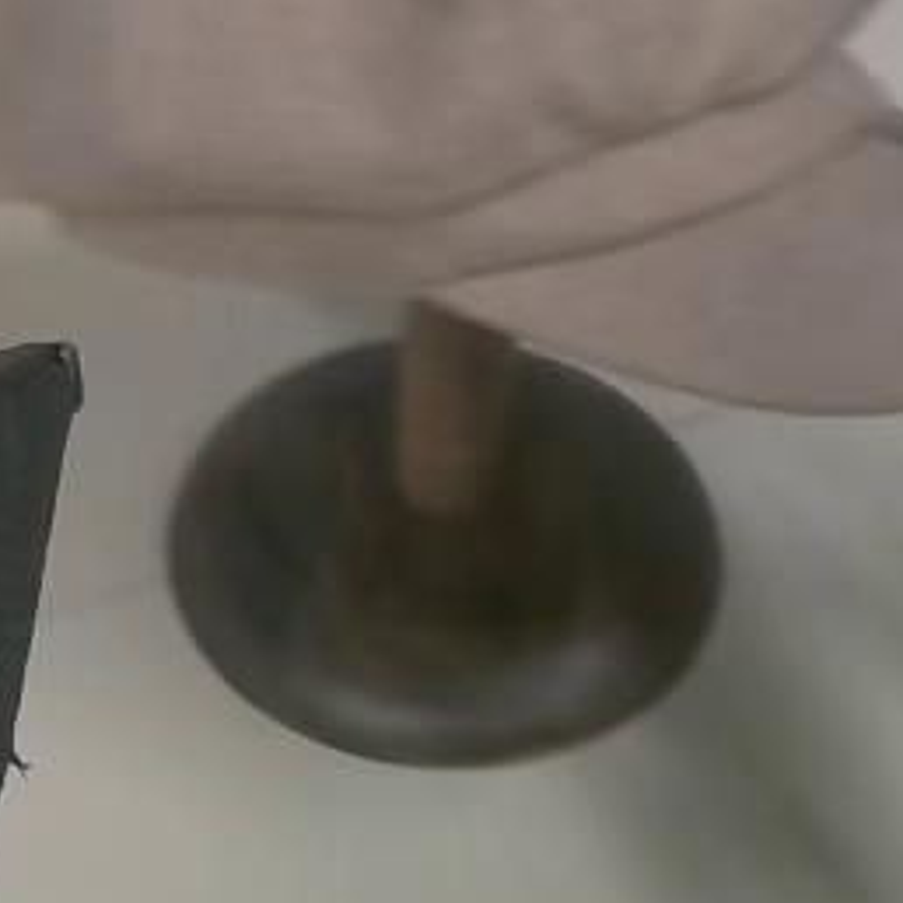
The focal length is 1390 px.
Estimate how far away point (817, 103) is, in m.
0.249
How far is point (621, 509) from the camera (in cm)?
37.9
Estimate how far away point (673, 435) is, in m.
0.414
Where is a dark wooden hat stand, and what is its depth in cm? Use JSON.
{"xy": [439, 554], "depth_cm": 36.3}
